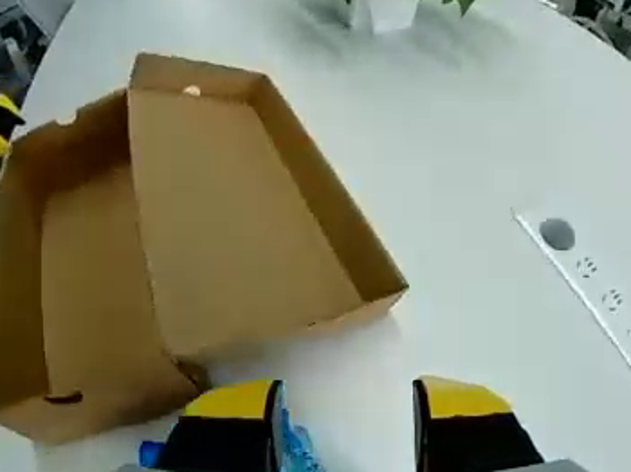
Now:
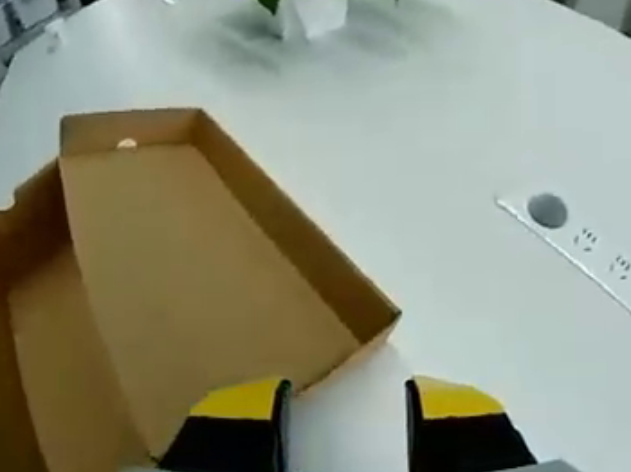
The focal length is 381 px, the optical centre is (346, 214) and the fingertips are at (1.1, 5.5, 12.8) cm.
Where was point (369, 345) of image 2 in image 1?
[371, 305]
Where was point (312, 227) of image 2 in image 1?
[346, 198]
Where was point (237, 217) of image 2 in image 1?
[279, 176]
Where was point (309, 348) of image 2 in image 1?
[321, 296]
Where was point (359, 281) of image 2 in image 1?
[377, 252]
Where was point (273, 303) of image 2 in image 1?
[295, 256]
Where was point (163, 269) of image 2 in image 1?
[209, 202]
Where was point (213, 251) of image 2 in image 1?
[254, 198]
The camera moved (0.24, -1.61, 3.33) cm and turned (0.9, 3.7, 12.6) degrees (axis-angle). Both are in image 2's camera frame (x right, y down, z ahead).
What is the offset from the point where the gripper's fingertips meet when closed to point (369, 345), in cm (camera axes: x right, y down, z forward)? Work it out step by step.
Match in image 1: (371, 305)
Lens distortion: too large to triangulate
Depth ≈ 20.9 cm
Right of the camera ≈ 1.4 cm
Down from the camera ≈ 7.5 cm
Offset = (right, down, depth) - fingertips = (1.4, 7.5, 20.9) - (1.1, 5.5, 12.8) = (0.3, 2.0, 8.1) cm
If I closed now, would that point be between the fingertips? no
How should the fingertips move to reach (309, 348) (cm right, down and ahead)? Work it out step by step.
Match in image 1: (321, 296)
Lens distortion: too large to triangulate
Depth ≈ 22.6 cm
Right of the camera ≈ -2.3 cm
Down from the camera ≈ 8.3 cm
Offset = (right, down, depth) - fingertips = (-2.3, 8.3, 22.6) - (1.1, 5.5, 12.8) = (-3.4, 2.8, 9.8) cm
If I closed now, would that point be between the fingertips? no
